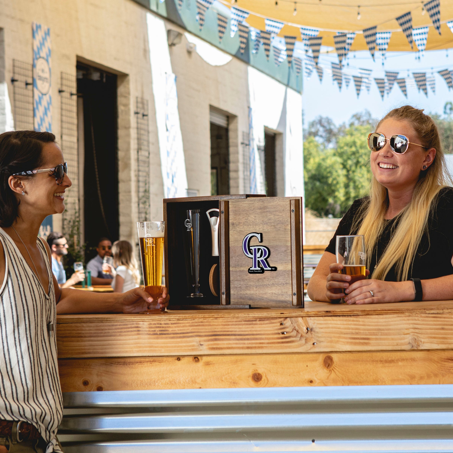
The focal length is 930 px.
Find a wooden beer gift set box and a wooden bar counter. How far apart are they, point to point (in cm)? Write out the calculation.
Wooden beer gift set box: pixel (233, 252), depth ≈ 233.6 cm
Wooden bar counter: pixel (317, 348), depth ≈ 217.5 cm
Difference in the image plane ≈ 30.4 cm
Depth difference = 233.6 - 217.5 = 16.1 cm
Distance = √(difference in the image plane² + depth difference²) = √(30.4² + 16.1²) = 34.4 cm
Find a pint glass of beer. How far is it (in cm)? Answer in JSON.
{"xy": [152, 260], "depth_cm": 232.0}
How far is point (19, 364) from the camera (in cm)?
212.9
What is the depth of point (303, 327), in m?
2.177
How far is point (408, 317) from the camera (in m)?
2.153
